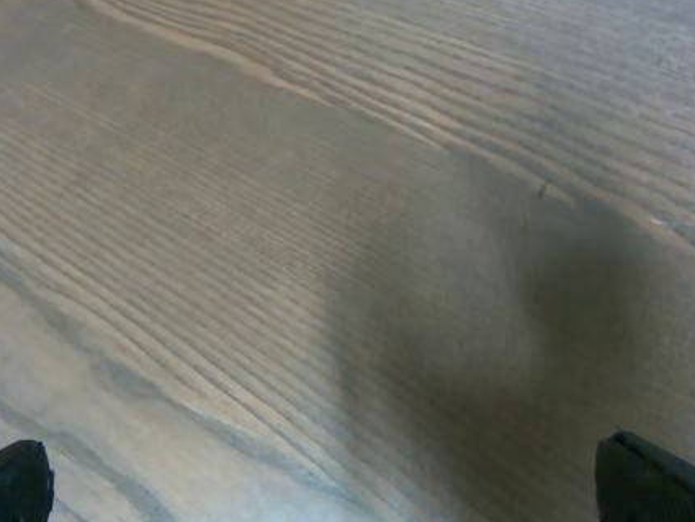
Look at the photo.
Find the depth of the spot at [622, 423]. In inches, please. Number only.
9.1

Find the depth of the spot at [267, 121]. In inches, please. Number only.
12.8

Find the depth of the spot at [532, 480]. In inches, please. Number only.
8.9

Find the depth of the spot at [161, 434]. In inches, please. Number only.
10.0

Find the depth of the spot at [206, 221]. In inches, please. Number only.
11.8

Find the depth of the spot at [314, 169]. In inches, please. Number only.
12.1

